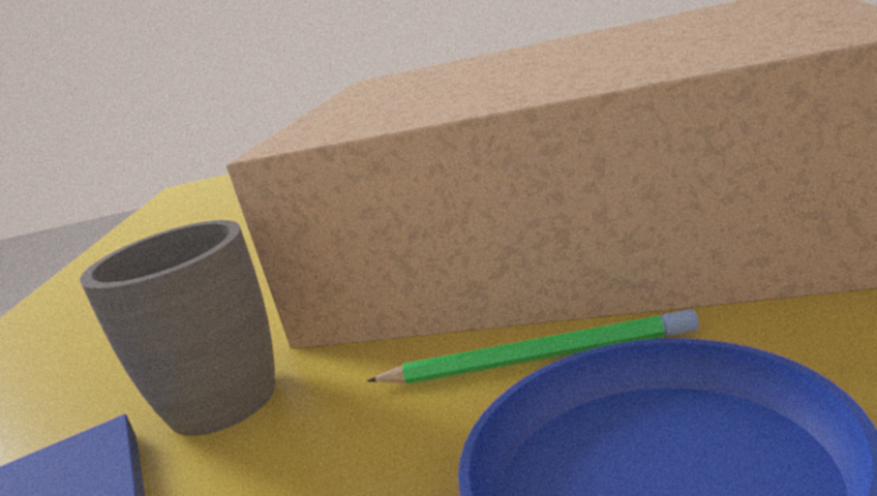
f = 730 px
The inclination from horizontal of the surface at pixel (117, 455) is 0 degrees.
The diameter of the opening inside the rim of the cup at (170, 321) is 5.2 centimeters.
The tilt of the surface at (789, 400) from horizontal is 63 degrees.
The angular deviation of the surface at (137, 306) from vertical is 0 degrees.
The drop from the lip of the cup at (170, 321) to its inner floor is 6.2 centimeters.
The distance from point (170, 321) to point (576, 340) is 14.4 centimeters.
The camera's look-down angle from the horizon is 21 degrees.
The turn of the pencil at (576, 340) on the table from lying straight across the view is 2 degrees.
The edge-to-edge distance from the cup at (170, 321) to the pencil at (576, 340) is 4.0 centimeters.
